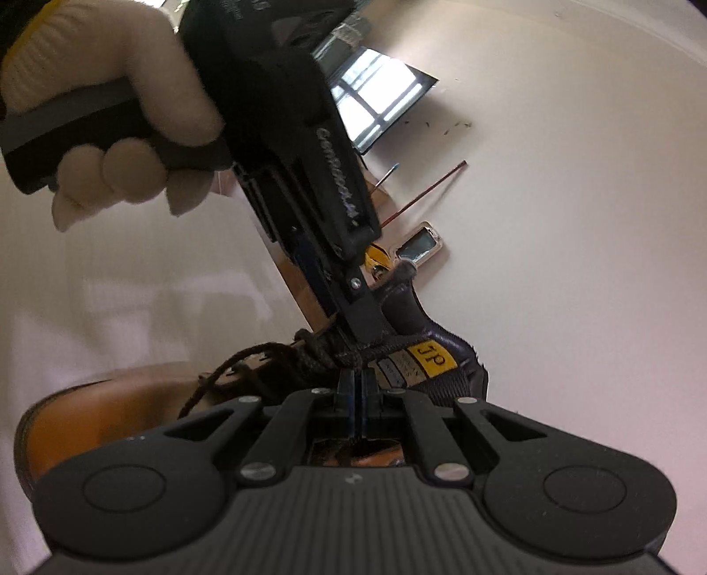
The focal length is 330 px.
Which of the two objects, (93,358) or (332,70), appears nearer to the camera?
(93,358)

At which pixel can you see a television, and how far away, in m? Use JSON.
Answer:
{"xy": [385, 97], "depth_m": 2.012}

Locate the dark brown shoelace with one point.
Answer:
[265, 354]

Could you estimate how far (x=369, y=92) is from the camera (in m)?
2.161

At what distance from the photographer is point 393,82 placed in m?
1.985

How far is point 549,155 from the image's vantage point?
134.6 cm

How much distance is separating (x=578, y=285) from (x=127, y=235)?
1.498 metres

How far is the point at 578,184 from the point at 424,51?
173.6 cm

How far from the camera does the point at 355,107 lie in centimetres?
222.9

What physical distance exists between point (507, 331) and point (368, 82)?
6.849ft

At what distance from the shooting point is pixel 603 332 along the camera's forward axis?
106.1cm

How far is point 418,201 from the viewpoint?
1834 mm

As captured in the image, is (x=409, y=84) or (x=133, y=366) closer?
(x=133, y=366)

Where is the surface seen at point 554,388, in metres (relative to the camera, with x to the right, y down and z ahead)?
(0.845, 0.387, 1.160)

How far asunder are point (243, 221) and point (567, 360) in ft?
4.320

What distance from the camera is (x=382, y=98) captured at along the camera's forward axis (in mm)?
2031

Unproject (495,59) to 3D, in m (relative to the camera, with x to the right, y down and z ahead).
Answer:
(0.954, -1.593, 1.633)

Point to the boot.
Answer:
(111, 407)

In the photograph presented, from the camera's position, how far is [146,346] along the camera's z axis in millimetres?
228

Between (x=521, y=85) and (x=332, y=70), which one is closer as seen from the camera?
(x=521, y=85)
